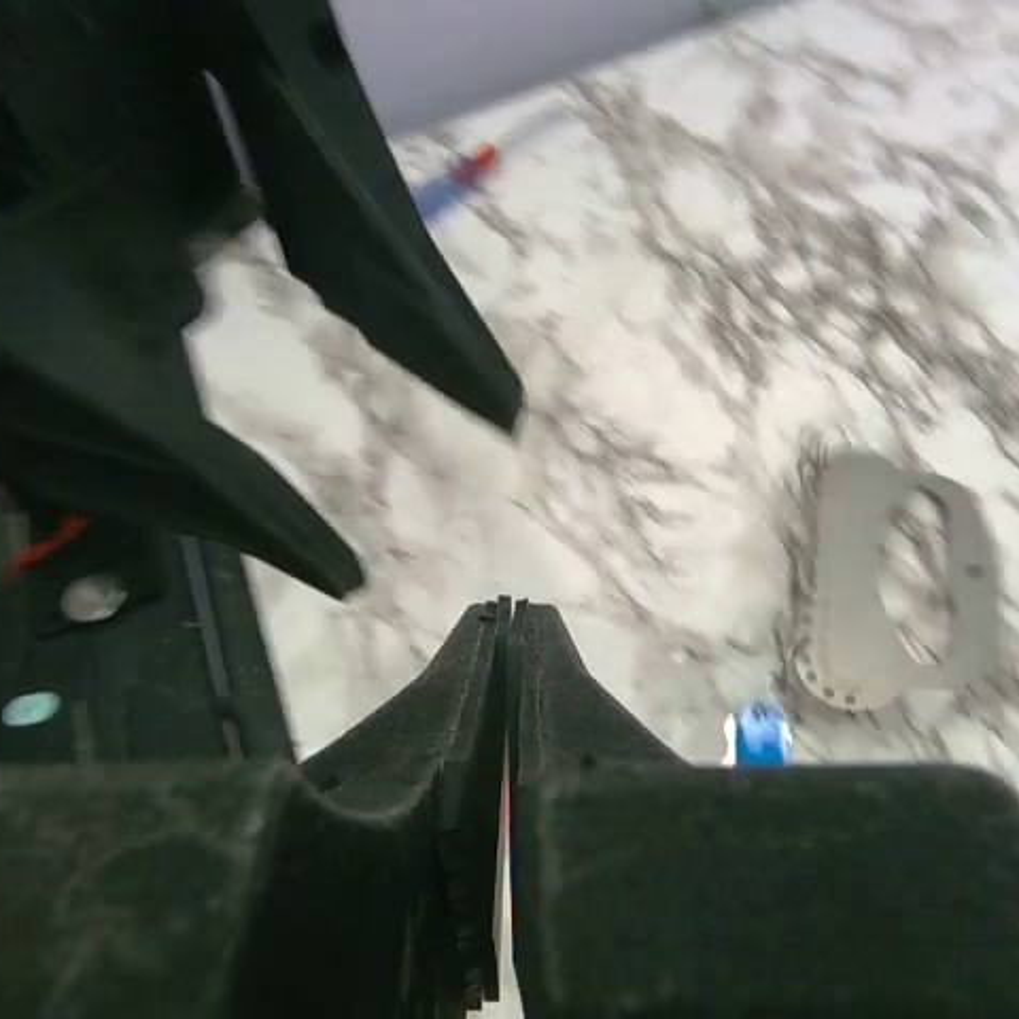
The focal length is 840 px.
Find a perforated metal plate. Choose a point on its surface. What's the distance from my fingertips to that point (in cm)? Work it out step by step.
Where the fingertips would meet: at (519, 625), depth ≈ 14.9 cm
Perforated metal plate: at (865, 667), depth ≈ 36.6 cm
Forward = object depth - fingertip depth = 36.6 - 14.9 = 21.7 cm
Right of the fingertips ≈ 14.4 cm
Down from the fingertips ≈ 4.8 cm
Distance = √(forward² + right² + down²) = √(21.7² + 14.4² + 4.8²) = 26.5 cm
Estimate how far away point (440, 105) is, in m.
0.703
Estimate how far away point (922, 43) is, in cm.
63.6
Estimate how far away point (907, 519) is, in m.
0.405
